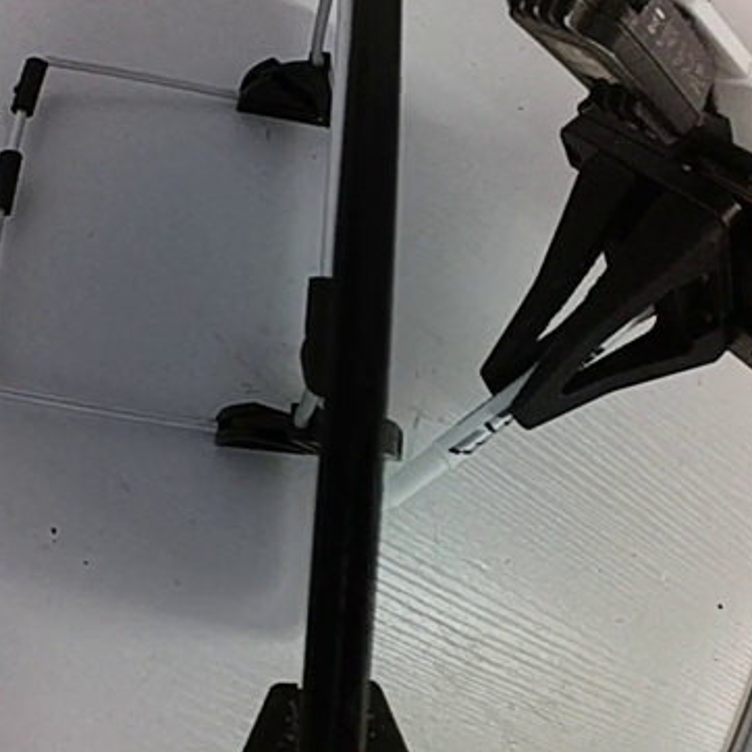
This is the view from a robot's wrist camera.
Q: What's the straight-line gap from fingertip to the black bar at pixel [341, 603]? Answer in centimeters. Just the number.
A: 4.5
